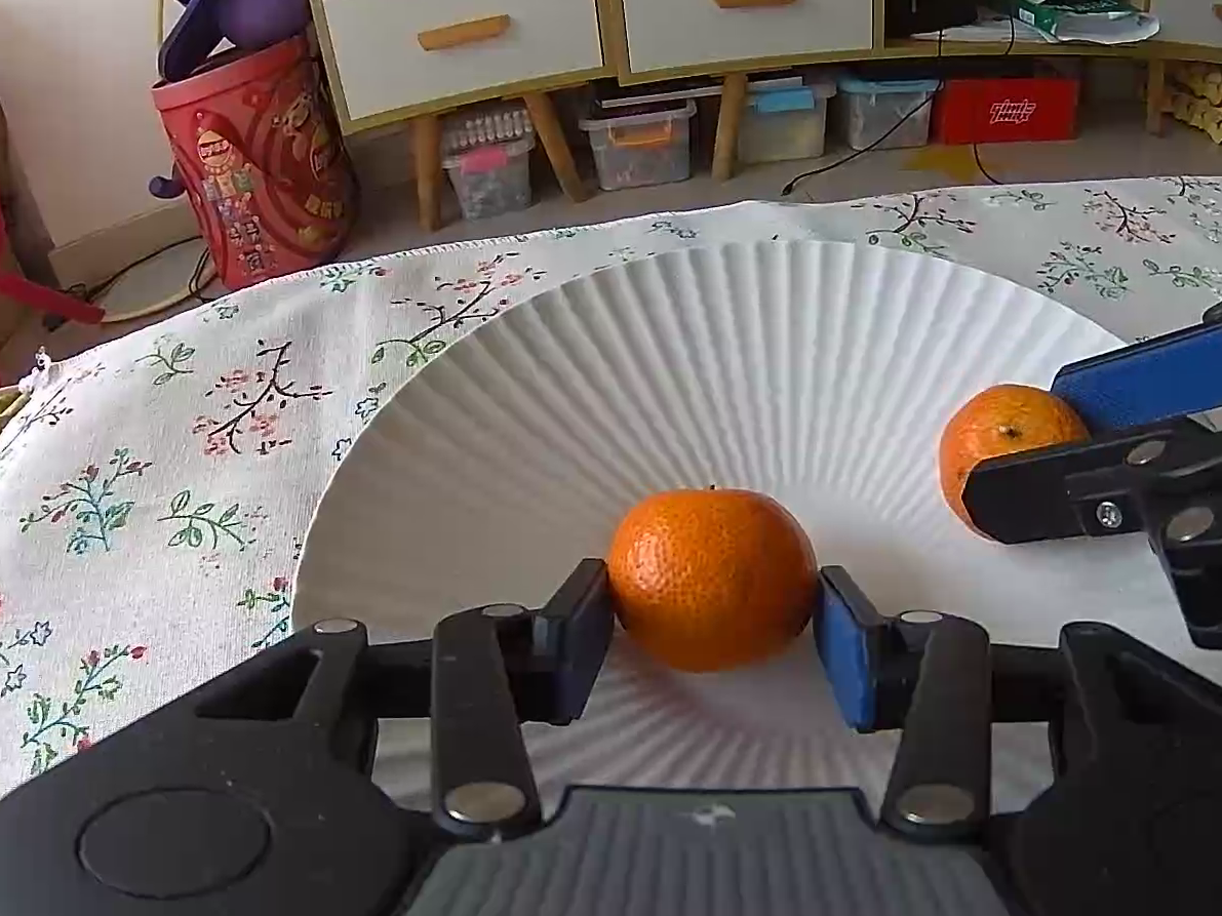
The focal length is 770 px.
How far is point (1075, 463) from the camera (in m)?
0.128
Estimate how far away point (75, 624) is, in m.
0.166
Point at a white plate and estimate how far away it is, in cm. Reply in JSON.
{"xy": [806, 375], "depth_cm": 21.4}
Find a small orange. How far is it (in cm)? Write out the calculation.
Location: (710, 570)
Edges: (610, 583), (814, 576)
Size in the image = √((814 - 610)² + (583 - 576)²) = 204 px
Actual size ≈ 3.8 cm
Distance from the camera = focal length × actual size / size in the image = 770 × 3.8 / 204 = 14.3 cm
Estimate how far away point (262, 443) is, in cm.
23.0
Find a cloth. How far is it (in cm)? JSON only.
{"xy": [128, 538], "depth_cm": 19.4}
